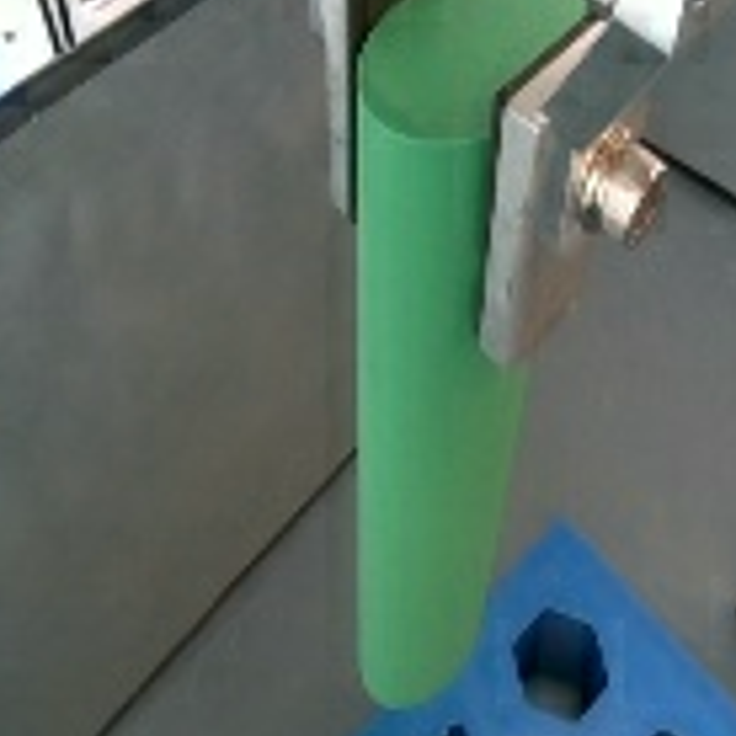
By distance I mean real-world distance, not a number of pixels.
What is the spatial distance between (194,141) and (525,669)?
27.1 centimetres

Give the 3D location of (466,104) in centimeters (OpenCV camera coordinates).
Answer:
(1.5, -2.9, 12.5)

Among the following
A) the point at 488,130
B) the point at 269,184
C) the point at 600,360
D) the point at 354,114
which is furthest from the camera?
the point at 600,360

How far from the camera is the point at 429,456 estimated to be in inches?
6.42

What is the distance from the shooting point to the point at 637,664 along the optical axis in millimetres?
374

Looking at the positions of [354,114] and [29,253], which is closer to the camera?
[354,114]

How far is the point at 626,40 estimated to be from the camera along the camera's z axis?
4.36 inches

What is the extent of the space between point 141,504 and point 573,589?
22.1 cm

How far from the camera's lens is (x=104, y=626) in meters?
0.423

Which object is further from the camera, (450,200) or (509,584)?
(509,584)

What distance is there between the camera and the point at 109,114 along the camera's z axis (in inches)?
17.16

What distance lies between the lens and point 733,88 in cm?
60.0

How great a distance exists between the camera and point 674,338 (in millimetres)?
540

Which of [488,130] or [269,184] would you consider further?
[269,184]

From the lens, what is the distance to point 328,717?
422mm

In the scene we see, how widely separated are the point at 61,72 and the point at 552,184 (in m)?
0.385

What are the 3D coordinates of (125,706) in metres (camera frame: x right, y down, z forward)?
(-0.126, 0.132, 0.432)

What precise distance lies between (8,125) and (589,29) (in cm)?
36.0

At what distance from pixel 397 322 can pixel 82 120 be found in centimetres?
33.4

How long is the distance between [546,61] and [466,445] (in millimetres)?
59

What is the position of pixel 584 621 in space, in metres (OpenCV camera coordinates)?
(0.102, 0.090, 0.387)

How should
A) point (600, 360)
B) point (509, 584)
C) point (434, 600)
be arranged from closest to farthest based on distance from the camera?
point (434, 600)
point (509, 584)
point (600, 360)

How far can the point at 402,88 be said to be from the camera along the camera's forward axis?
0.128m
